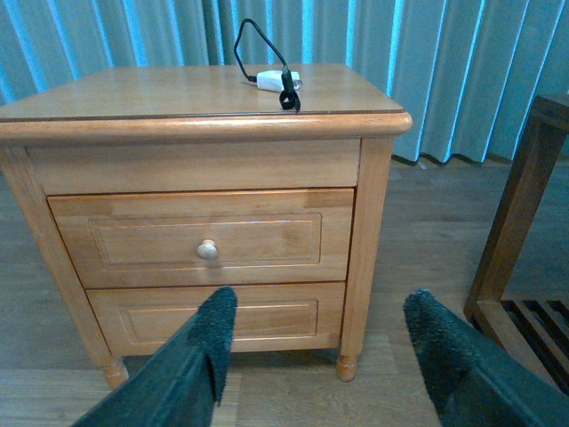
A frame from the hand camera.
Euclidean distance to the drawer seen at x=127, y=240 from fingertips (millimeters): 408
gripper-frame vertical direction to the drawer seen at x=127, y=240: down
